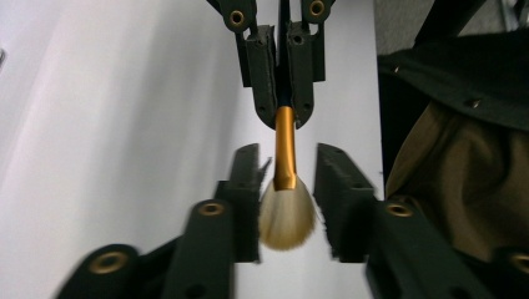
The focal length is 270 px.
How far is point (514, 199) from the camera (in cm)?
23.7
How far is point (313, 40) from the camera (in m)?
0.087
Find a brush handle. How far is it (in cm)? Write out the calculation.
Position in the image: (285, 151)
Edge pixels: (284, 189), (287, 106)
Apparent span = √((287 - 284)² + (189 - 106)²) = 83 px
True span ≈ 2.9 cm
Depth = focal length · true span / apparent span = 270 · 2.9 / 83 = 9.4 cm
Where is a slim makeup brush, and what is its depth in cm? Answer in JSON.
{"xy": [287, 214], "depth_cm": 8.7}
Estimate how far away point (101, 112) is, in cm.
21.4
